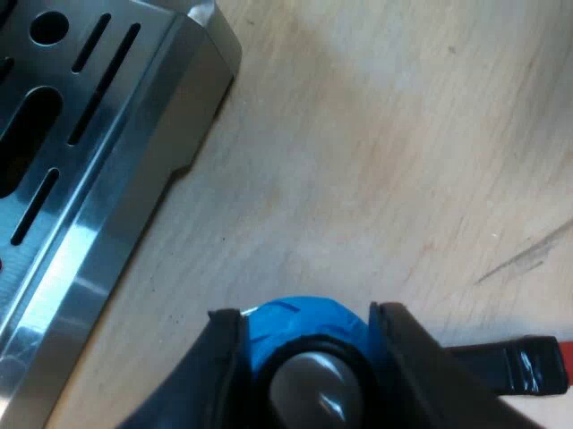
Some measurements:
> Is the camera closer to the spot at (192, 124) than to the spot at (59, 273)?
No.
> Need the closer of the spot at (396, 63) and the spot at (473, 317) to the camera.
spot at (473, 317)
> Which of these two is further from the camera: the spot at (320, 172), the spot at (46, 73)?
spot at (320, 172)
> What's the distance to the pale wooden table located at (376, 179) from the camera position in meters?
0.292
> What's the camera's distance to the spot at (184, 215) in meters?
0.289
